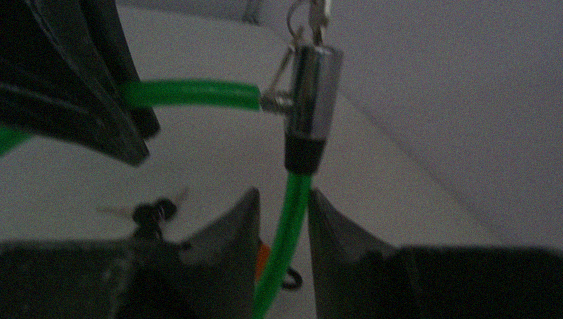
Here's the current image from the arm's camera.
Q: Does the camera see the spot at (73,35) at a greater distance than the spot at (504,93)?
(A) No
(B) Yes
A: A
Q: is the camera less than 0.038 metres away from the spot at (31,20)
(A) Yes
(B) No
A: B
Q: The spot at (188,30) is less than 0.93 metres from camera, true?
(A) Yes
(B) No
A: A
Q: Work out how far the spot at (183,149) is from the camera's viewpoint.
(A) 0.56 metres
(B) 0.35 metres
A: B
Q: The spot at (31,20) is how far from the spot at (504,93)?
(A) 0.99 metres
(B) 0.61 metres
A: B
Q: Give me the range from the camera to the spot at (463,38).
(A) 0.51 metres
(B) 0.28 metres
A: A
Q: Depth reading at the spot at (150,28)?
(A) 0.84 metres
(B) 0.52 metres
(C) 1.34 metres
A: B
